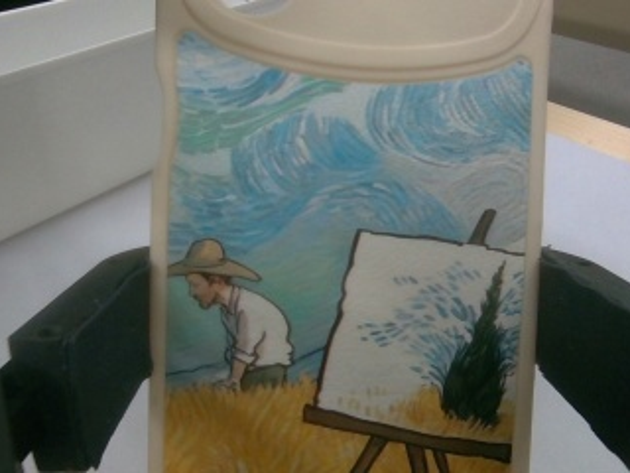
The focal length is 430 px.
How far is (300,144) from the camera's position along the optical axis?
75mm

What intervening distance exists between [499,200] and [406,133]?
0.021m

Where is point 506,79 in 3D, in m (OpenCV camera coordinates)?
(0.036, -0.029, 0.080)

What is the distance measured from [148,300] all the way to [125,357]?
0.037 ft

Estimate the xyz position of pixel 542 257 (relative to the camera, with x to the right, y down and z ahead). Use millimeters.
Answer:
(44, 4, 84)

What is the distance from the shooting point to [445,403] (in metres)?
0.078

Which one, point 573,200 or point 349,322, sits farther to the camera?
point 573,200

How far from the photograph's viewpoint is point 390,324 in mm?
77

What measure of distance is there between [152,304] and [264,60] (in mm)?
49

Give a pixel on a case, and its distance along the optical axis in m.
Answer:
[349, 148], 0.076 m

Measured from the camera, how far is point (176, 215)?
0.076 m

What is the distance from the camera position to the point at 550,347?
0.266 ft

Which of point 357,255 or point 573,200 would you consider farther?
point 573,200

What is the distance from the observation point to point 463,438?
7.9 cm

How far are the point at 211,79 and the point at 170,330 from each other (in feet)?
0.149

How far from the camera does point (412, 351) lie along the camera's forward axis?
77 mm

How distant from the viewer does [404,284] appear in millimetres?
77
